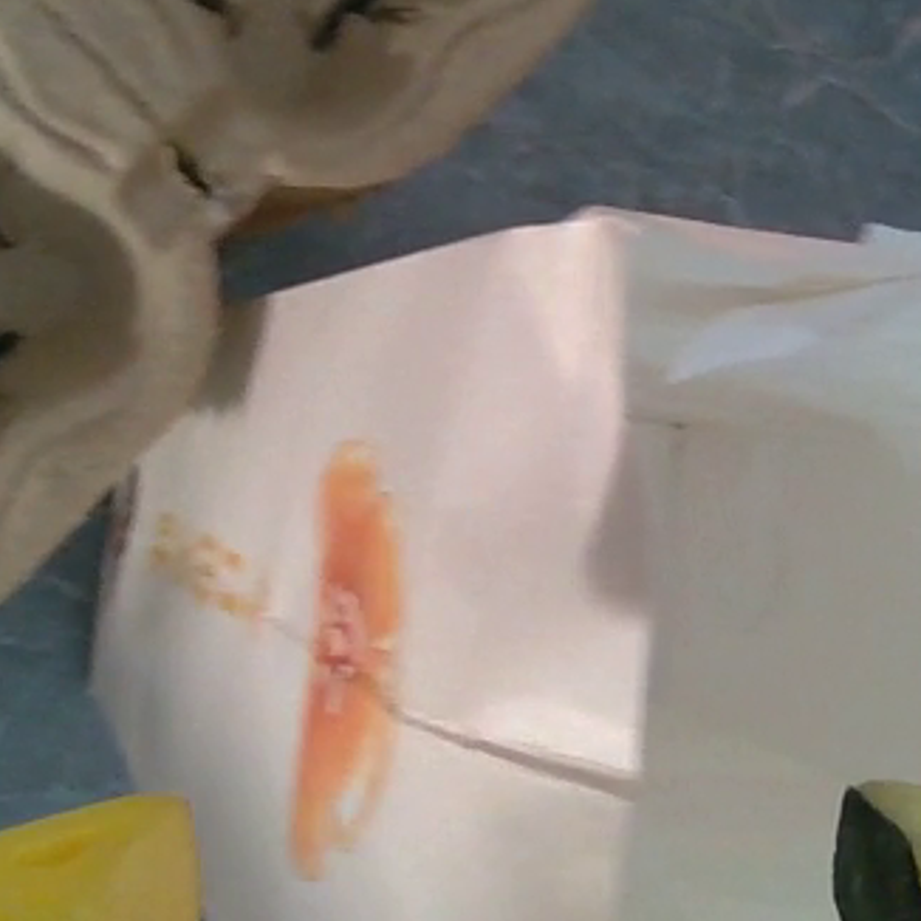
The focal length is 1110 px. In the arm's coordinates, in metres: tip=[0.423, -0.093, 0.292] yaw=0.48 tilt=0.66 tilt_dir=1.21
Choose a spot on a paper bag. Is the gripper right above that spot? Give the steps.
Paper bag: at (563, 549)
Going straight down, the gripper lands at: (69, 530)
Gap right in the image ≈ 0.014 m
Gap up in the image ≈ 0.022 m
Image right, in the arm's axes = (cos(yaw), sin(yaw)) = (cos(0.48), sin(0.48)) = (0.887, 0.462)
Image up, in the arm's axes = (-sin(yaw), cos(yaw)) = (-0.462, 0.887)
Move = gap right × image right + gap up × image up = 0.014 × (0.887, 0.462) + 0.022 × (-0.462, 0.887) = (0.002, 0.026) m
New position = tip + move = (0.423, -0.093) + (0.002, 0.026) = (0.425, -0.067) m
Distance to move = √(0.002² + 0.026²) = 0.026 m
Lined up (within 0.02 m)? 0.026 ≥ 0.02, so no
